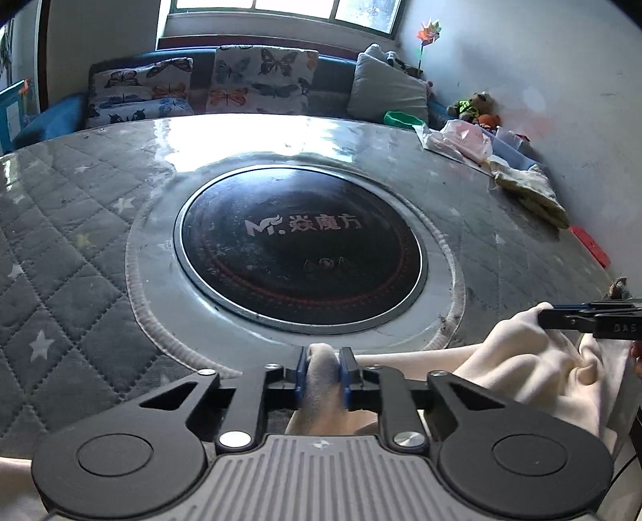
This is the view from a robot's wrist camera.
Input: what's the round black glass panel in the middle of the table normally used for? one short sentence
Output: It's normally used for heating food or cookware.
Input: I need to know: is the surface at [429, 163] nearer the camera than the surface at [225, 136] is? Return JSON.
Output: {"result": false}
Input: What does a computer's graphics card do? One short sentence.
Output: It renders the images that get shown on the display.
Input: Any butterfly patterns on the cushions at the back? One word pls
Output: Yes
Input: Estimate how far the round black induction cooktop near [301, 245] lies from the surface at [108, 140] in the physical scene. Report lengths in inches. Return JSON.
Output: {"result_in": 14.9}
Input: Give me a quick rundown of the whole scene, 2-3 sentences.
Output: A table under a clear cover and a grey quilted, star-patterned cloth has a round black panel set into its middle. Cream fabric is bunched at the near edge by the black gripper, and bags and other odds and ends sit on the right side. Behind it are a blue sofa with patterned cushions and a window.
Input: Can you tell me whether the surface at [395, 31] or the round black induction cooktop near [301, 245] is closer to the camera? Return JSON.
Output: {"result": "round black induction cooktop near [301, 245]"}
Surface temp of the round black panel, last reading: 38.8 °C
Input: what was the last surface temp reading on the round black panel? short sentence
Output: The last surface temperature reading was 38.8 °C.
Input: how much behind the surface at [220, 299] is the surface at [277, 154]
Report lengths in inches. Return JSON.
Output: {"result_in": 6.7}
